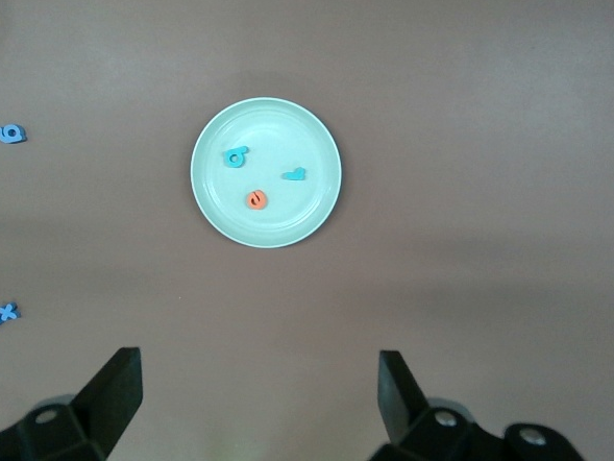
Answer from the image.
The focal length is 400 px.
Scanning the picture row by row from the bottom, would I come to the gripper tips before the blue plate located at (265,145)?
Yes.

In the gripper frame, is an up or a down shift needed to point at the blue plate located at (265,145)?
Up.

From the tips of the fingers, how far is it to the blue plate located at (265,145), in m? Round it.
~0.41 meters.

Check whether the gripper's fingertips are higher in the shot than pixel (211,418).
Yes.

